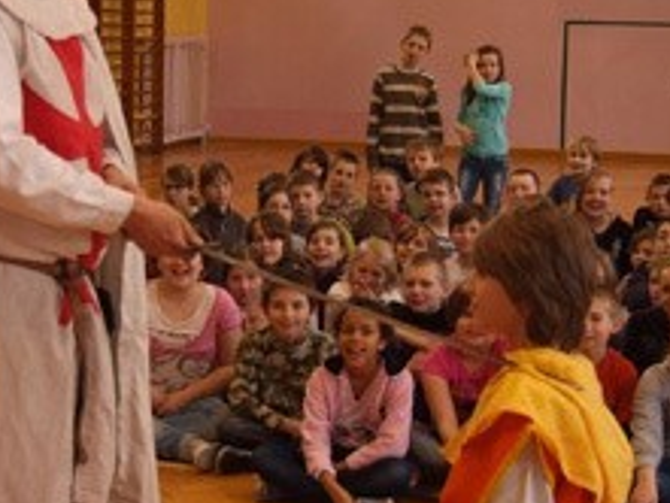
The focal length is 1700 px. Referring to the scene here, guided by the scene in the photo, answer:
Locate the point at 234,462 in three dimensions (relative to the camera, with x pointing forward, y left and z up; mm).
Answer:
(5792, 342, -720)

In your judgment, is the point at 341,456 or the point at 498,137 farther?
the point at 498,137

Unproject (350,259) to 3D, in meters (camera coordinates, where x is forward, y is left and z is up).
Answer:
(6.88, -0.06, -0.03)

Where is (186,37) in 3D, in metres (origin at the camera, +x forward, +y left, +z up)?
(18.65, 1.62, 2.32)

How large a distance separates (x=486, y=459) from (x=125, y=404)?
3.15 ft

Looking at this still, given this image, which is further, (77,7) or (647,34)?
(647,34)

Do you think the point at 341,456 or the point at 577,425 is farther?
the point at 341,456

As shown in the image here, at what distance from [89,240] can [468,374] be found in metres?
2.74

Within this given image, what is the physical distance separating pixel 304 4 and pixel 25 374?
16.0m

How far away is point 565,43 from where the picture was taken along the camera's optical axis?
706 inches

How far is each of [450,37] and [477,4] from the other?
0.46 meters

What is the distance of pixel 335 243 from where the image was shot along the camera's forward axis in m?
7.05

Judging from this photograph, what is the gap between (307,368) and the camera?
5757mm

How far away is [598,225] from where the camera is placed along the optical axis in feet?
26.9

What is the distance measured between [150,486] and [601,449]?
1.08 m

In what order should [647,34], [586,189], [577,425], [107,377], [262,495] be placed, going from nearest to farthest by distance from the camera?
[577,425] < [107,377] < [262,495] < [586,189] < [647,34]

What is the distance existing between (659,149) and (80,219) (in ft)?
49.3

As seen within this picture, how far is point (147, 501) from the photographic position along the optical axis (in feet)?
11.3

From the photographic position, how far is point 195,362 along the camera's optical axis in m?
6.39

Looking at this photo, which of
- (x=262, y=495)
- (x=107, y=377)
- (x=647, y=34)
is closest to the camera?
(x=107, y=377)

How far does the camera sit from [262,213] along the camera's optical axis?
25.2 ft

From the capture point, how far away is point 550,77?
59.0 feet

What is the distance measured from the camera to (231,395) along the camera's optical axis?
5.86 m
